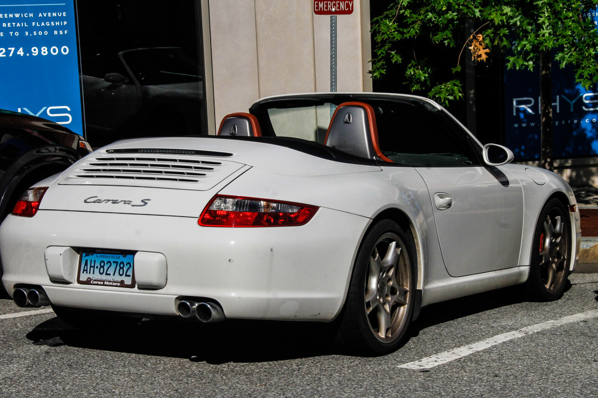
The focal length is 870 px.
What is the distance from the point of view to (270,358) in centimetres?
452

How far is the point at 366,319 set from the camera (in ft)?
14.4

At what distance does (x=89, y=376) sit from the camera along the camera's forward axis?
4181 millimetres

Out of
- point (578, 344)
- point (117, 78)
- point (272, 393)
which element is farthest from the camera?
point (117, 78)

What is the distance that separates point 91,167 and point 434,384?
210 centimetres

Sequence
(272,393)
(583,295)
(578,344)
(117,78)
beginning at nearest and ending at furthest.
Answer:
(272,393) < (578,344) < (583,295) < (117,78)

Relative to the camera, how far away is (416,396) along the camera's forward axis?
3.89m

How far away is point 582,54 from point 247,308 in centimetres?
523

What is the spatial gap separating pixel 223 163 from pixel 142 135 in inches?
269

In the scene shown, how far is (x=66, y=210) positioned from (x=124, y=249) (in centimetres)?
45

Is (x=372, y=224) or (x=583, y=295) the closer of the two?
(x=372, y=224)

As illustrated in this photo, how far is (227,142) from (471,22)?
5837 mm

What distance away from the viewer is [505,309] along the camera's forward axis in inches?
234

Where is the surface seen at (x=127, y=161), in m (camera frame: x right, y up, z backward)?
(-0.90, 0.20, -4.54)

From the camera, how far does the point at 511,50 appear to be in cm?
979

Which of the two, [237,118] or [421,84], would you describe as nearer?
[237,118]

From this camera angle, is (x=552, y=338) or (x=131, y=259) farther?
(x=552, y=338)

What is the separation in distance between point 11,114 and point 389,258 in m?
3.33

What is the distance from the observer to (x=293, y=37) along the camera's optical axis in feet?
37.0

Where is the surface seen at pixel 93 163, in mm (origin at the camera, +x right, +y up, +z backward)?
(-1108, 193, -4665)

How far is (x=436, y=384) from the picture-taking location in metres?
4.06

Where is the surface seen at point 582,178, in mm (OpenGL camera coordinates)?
(4118, 293, -12725)

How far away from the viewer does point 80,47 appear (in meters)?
10.6
